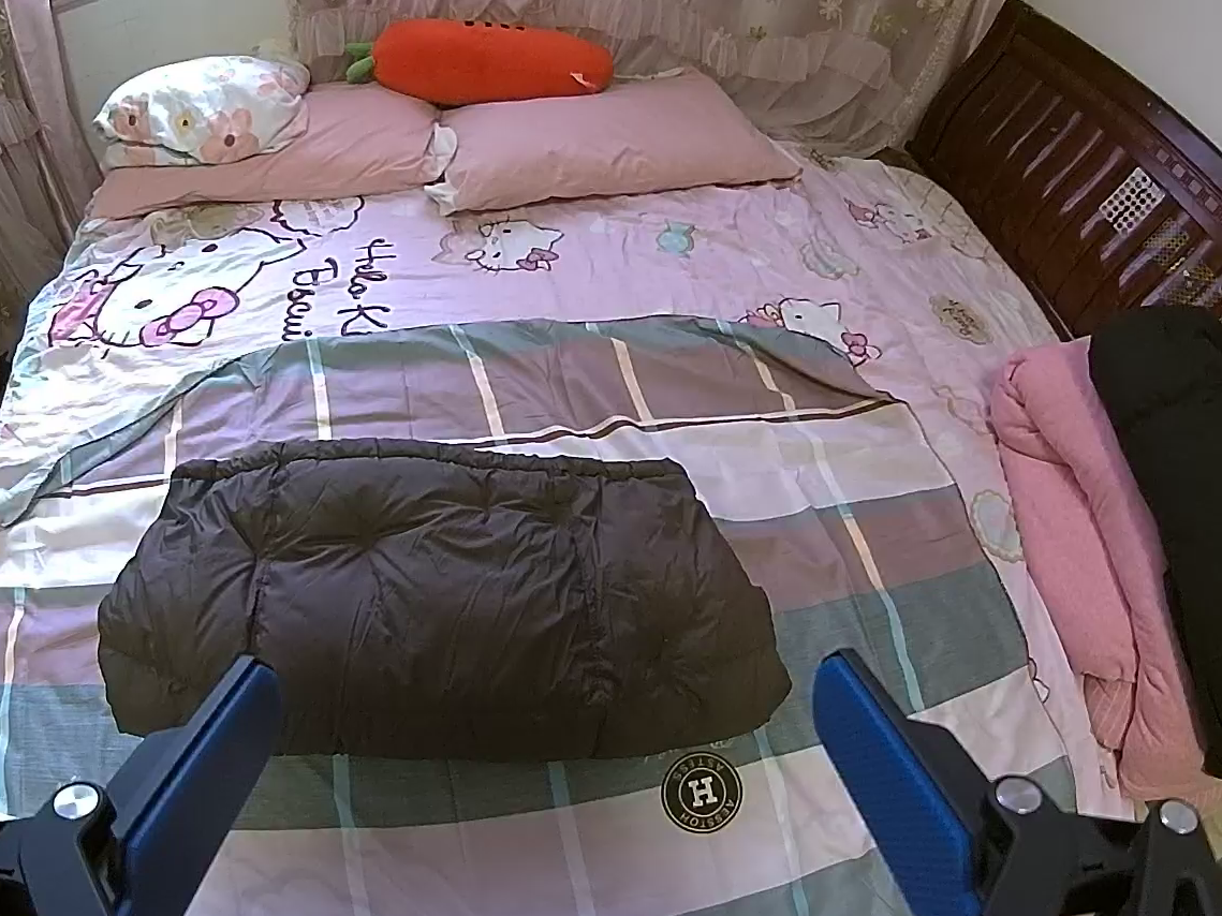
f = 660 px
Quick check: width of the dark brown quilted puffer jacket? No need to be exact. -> About 29 cm.
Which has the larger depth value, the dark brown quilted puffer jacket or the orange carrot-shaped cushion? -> The orange carrot-shaped cushion.
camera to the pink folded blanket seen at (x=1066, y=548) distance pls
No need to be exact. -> About 69 cm.
